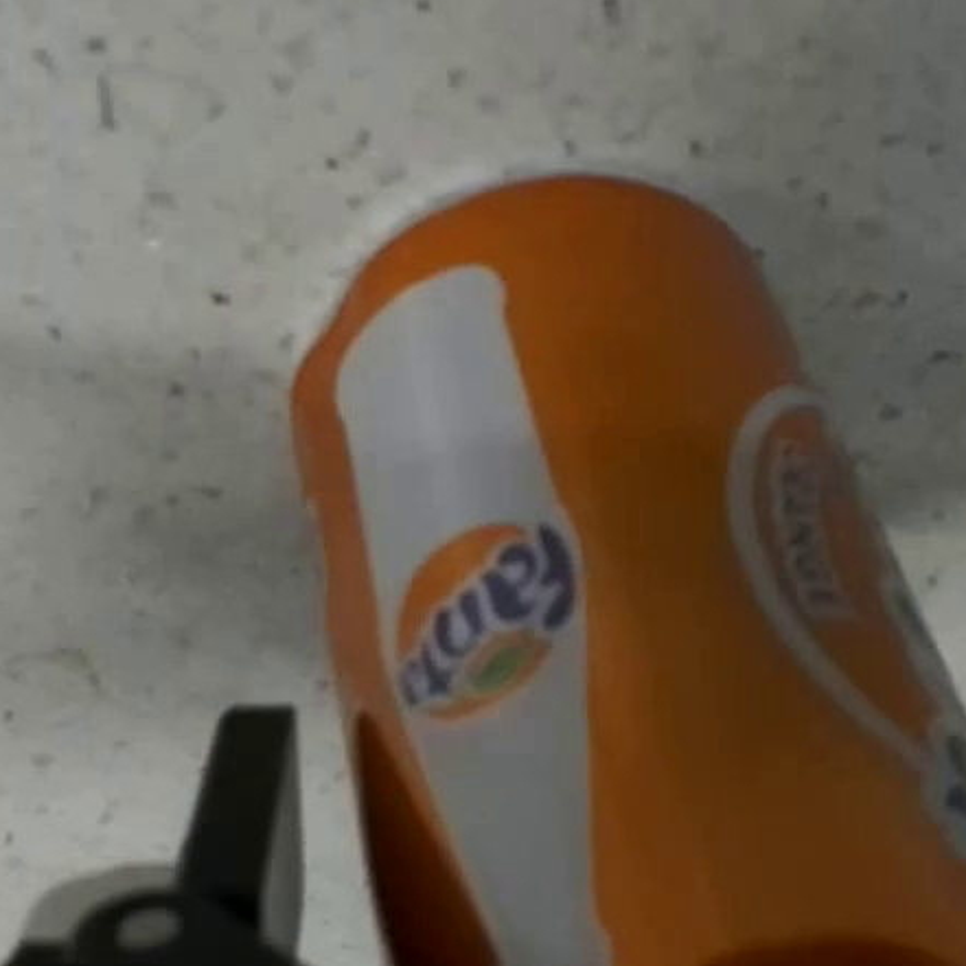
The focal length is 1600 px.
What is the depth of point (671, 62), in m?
0.16
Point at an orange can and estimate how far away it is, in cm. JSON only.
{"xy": [708, 894], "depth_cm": 12.2}
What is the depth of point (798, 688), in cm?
13.3
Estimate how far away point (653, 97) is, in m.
0.17
